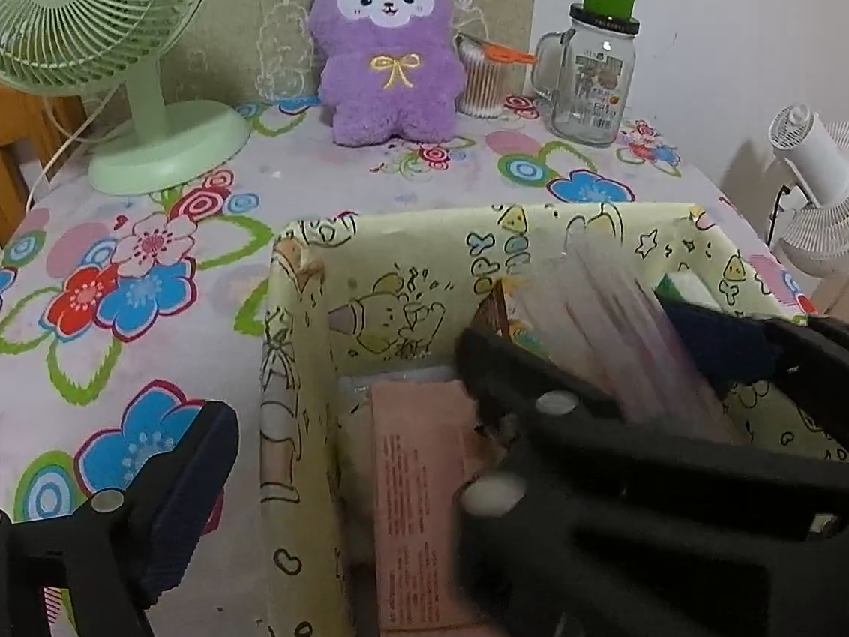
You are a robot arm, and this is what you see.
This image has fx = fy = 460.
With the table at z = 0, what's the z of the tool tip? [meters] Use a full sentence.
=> To bring its tips level with the table, the hand must descend 0.082m.
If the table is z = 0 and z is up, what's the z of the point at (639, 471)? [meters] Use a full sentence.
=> Measured up from the table, the point at (639, 471) is at 0.137m.
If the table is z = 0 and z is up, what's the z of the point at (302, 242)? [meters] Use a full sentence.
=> The point at (302, 242) is 0.096m above the table.
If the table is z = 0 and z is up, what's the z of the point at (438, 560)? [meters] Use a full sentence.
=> Relative to the table, the height of the point at (438, 560) is 0.057m.
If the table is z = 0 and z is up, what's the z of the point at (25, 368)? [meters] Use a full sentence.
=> Relative to the table, the height of the point at (25, 368) is 0.000m.
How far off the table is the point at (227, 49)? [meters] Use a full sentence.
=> Measured up from the table, the point at (227, 49) is at 0.070m.
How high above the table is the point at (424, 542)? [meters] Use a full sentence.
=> The point at (424, 542) is 0.058m above the table.
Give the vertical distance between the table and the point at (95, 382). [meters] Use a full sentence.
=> Measured up from the table, the point at (95, 382) is at 0.000m.
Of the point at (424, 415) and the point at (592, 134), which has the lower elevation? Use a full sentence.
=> The one that's lower is the point at (592, 134).
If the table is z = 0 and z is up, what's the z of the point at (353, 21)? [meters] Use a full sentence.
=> Relative to the table, the height of the point at (353, 21) is 0.111m.
